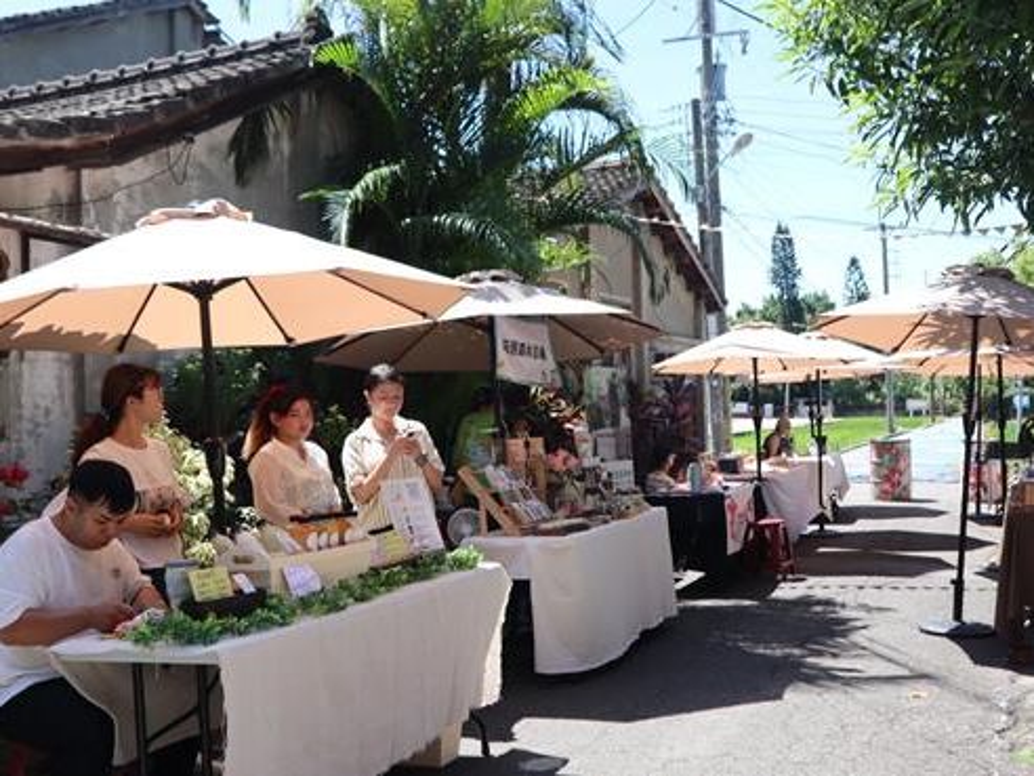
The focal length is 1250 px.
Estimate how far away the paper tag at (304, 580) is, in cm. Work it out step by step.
Edge pixels: (284, 580), (321, 580)
Real span ≈ 13.6 cm
Span in the image = 321 - 284 = 37 px
Depth = focal length · real span / span in the image = 1250 · 13.6 / 37 = 459.5 cm
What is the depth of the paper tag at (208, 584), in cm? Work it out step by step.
Edge pixels: (190, 585), (233, 585)
Real span ≈ 14.7 cm
Span in the image = 233 - 190 = 43 px
Depth = focal length · real span / span in the image = 1250 · 14.7 / 43 = 427.3 cm
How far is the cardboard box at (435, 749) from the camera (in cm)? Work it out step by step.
Edge pixels: (408, 765), (462, 723)
Real span ≈ 31.3 cm
Span in the image = √((462 - 408)² + (765 - 723)²) = 68 px
Depth = focal length · real span / span in the image = 1250 · 31.3 / 68 = 575.4 cm
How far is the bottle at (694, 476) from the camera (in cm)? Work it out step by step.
Edge pixels: (696, 460), (696, 492)
Real span ≈ 27.9 cm
Span in the image = 492 - 460 = 32 px
Depth = focal length · real span / span in the image = 1250 · 27.9 / 32 = 1089.8 cm
